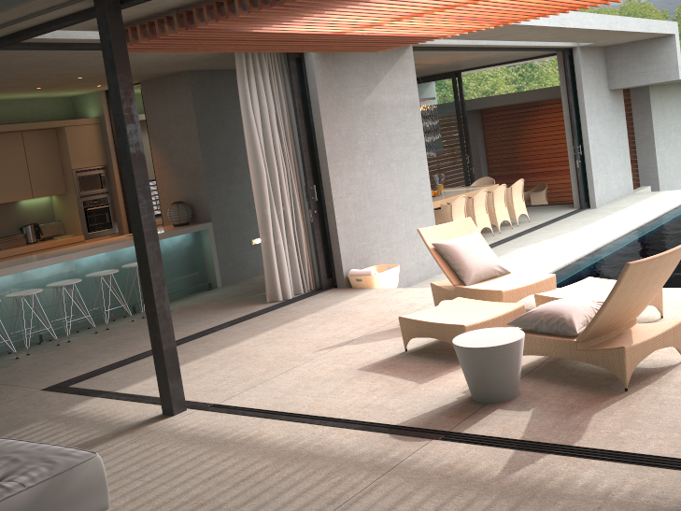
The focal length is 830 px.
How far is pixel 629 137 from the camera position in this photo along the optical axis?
20066 millimetres

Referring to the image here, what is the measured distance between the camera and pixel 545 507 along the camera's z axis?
12.4ft

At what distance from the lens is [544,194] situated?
66.5 ft

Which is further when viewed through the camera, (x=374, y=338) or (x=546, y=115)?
(x=546, y=115)

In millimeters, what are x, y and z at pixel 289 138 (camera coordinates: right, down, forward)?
(-614, -1403, 9898)

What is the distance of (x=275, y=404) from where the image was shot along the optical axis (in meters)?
5.99

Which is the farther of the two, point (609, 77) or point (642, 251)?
point (609, 77)

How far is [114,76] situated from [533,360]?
3601 millimetres

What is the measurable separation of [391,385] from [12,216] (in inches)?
313

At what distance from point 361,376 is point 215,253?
545 centimetres

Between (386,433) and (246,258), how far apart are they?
705 centimetres

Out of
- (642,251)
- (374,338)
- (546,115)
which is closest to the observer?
(374,338)

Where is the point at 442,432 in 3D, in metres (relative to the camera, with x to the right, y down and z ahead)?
(0.60, 1.04, 4.87)

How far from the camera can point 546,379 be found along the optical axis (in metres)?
5.59

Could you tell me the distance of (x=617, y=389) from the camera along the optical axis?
5.19 m

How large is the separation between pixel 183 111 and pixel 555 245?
19.6 ft

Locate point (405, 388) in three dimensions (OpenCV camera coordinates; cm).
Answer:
(47, 94, 588)

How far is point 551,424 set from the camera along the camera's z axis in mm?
4792

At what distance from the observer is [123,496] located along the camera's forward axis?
4.71 m

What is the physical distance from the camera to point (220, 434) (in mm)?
5464

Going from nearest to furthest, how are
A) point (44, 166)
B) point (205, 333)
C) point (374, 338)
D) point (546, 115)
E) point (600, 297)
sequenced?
point (600, 297) < point (374, 338) < point (205, 333) < point (44, 166) < point (546, 115)

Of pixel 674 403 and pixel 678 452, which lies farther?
pixel 674 403

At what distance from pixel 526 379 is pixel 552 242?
25.5 ft
